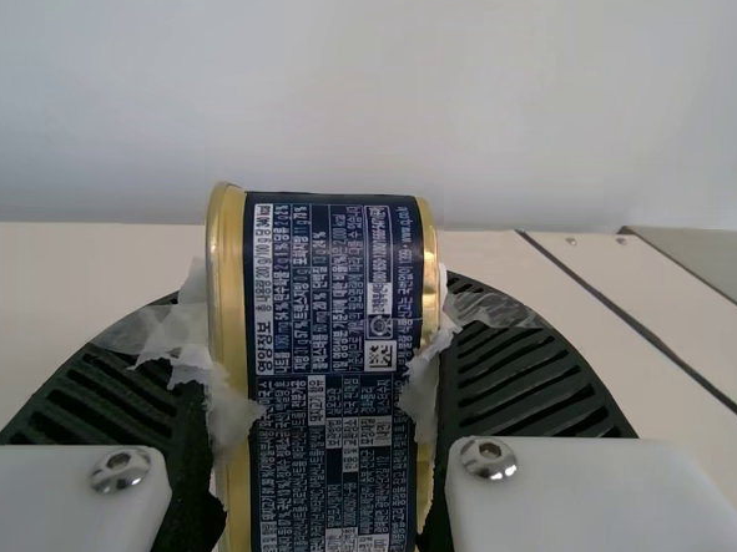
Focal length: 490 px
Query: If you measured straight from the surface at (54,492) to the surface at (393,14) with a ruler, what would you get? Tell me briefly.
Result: I'd say 16.8 inches.
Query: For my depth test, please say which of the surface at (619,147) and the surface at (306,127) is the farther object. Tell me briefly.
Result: It's the surface at (619,147).
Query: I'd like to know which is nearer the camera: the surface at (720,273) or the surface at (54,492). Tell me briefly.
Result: Closer: the surface at (54,492)
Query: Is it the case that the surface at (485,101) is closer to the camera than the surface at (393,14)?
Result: No
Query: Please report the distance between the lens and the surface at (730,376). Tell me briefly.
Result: 18.1 inches, roughly.
